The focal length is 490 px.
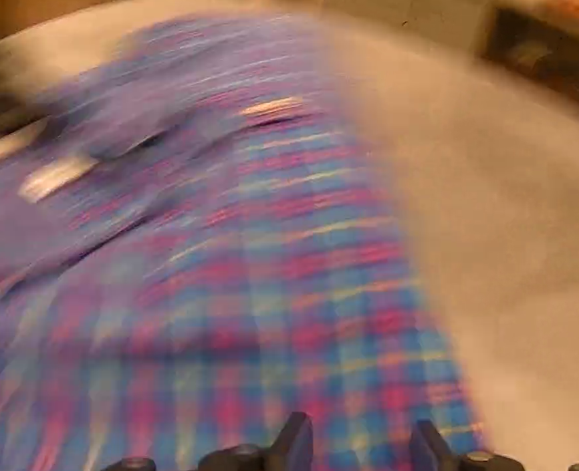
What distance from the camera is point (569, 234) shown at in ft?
1.00

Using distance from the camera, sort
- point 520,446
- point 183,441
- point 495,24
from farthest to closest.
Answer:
point 495,24
point 520,446
point 183,441

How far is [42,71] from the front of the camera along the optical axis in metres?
0.50

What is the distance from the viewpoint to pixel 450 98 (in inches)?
18.64

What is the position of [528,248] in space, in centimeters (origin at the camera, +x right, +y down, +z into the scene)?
(15.0, 0.4, 28.9)

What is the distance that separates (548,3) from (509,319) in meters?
1.64

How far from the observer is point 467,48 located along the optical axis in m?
1.50

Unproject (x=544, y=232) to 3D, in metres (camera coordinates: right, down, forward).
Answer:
(0.172, -0.007, 0.305)

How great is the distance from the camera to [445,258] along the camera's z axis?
0.27 metres

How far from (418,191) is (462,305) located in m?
0.10

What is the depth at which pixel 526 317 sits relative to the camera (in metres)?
0.24

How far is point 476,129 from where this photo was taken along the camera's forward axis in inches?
16.58

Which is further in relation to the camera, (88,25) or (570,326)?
(88,25)

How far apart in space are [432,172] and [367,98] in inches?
5.25

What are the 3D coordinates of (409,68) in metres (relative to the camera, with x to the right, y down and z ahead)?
(0.130, -0.196, 0.535)

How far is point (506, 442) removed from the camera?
18.1 cm

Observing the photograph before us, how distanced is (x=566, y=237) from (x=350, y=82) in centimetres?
26.6

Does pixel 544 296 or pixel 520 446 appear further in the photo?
pixel 544 296

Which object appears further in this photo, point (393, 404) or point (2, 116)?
point (2, 116)

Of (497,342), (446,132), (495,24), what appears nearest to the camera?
(497,342)

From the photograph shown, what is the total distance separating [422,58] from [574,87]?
112.2 centimetres

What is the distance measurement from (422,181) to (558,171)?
14.4cm

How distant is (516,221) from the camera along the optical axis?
312 millimetres
